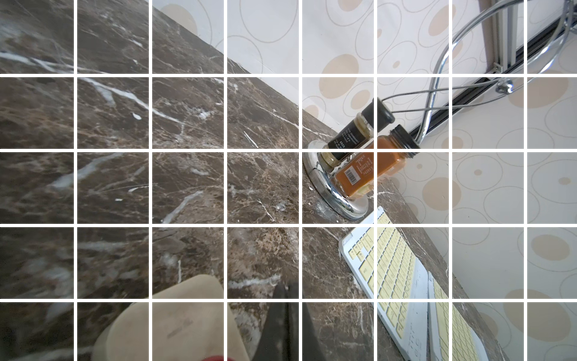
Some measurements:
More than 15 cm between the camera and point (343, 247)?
yes
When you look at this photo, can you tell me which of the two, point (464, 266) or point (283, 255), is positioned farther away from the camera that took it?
point (464, 266)
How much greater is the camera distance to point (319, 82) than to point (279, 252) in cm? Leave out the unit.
31.6
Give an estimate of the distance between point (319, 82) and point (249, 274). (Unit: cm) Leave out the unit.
46.3
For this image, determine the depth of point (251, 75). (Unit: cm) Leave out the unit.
38.0
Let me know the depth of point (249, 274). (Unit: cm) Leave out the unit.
14.9
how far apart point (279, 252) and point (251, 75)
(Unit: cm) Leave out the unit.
32.2
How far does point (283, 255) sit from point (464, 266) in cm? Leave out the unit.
70.2
